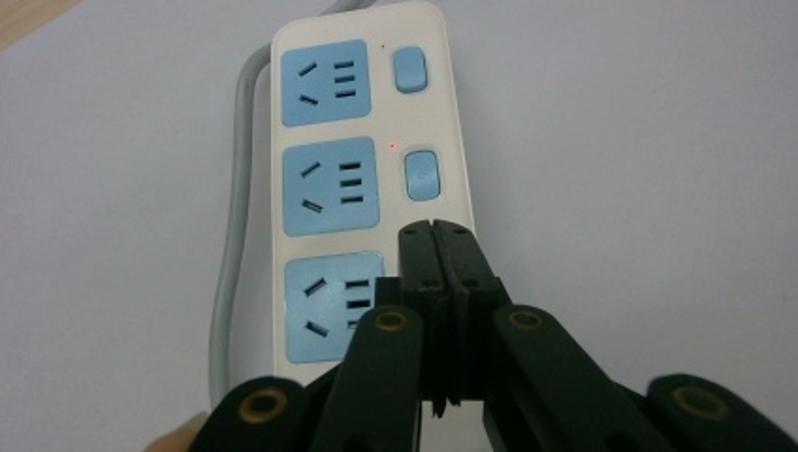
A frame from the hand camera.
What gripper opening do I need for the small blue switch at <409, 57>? 1.1 cm
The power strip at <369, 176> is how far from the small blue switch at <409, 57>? 4.9 cm
